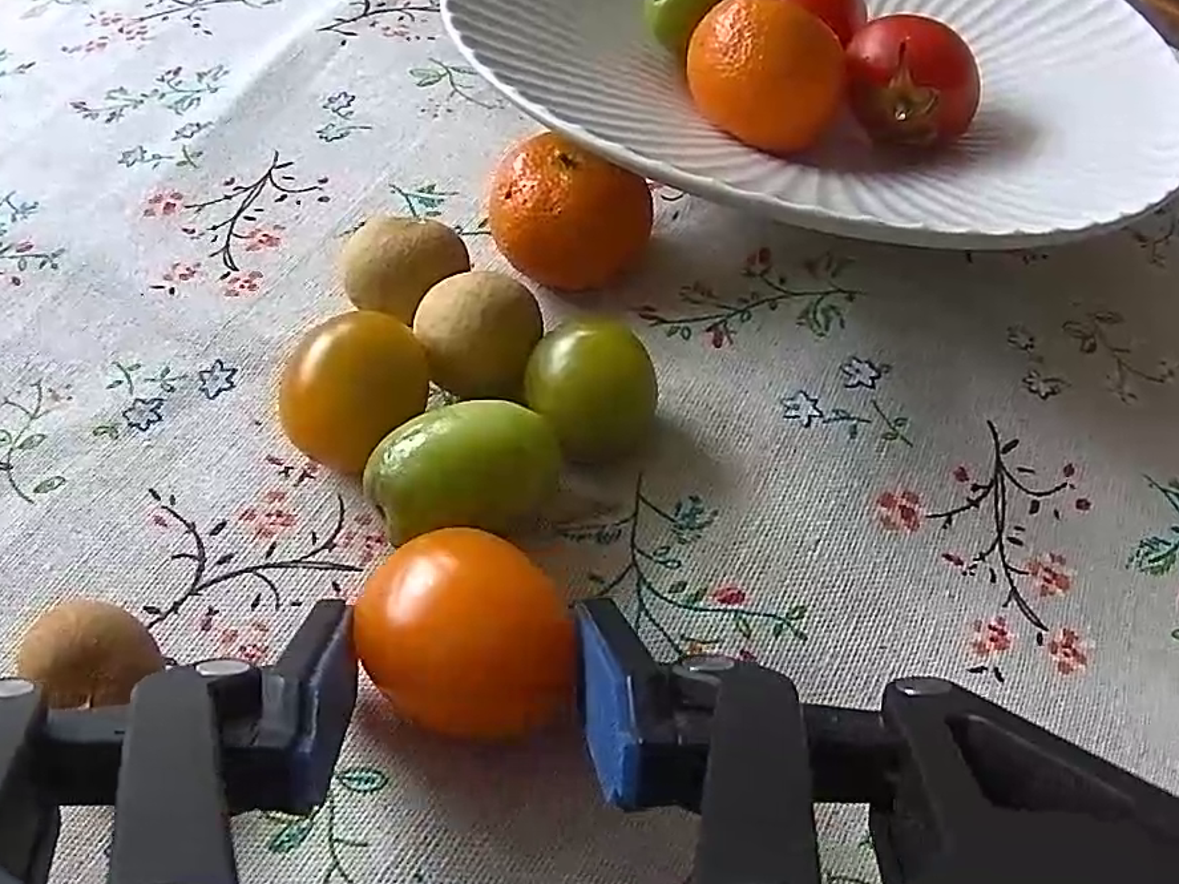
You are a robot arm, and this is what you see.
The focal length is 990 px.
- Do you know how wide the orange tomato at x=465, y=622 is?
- 3.2 centimetres
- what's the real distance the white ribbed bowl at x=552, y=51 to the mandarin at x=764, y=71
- 5.5 centimetres
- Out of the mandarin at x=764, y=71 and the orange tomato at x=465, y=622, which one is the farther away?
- the mandarin
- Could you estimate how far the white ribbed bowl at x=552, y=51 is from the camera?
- 24.4 centimetres
